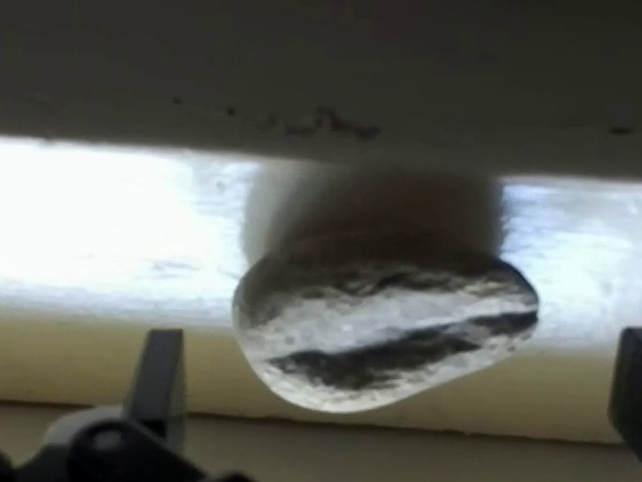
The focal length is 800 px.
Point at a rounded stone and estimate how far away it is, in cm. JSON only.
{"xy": [377, 313], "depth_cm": 15.4}
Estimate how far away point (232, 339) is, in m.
0.195
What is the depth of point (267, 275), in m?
0.158
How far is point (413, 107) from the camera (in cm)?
17.7
